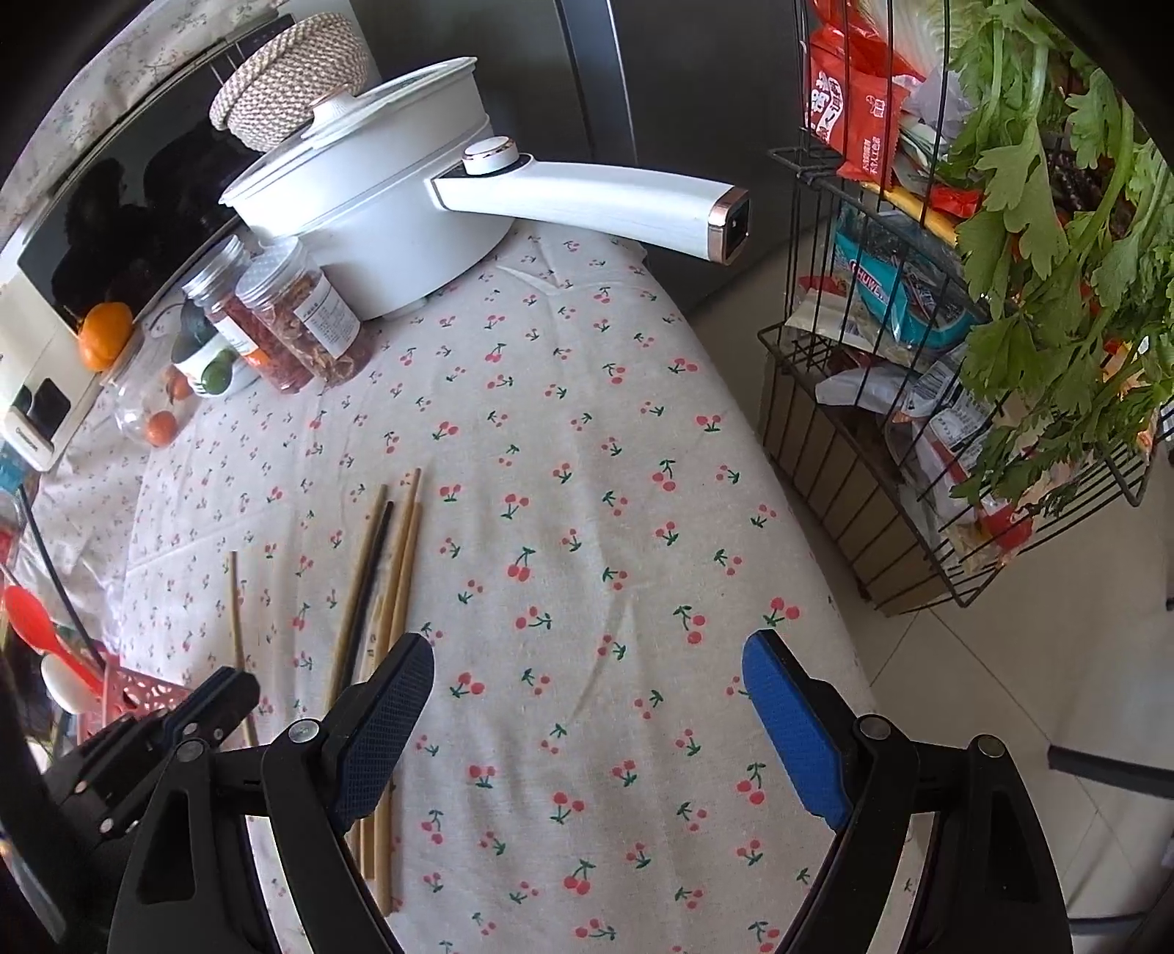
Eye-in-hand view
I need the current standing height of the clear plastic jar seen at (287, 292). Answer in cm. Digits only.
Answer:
12.0
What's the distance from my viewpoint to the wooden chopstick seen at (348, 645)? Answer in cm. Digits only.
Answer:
21.5
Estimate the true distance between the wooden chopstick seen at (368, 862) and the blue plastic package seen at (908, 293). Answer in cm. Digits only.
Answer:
43.1
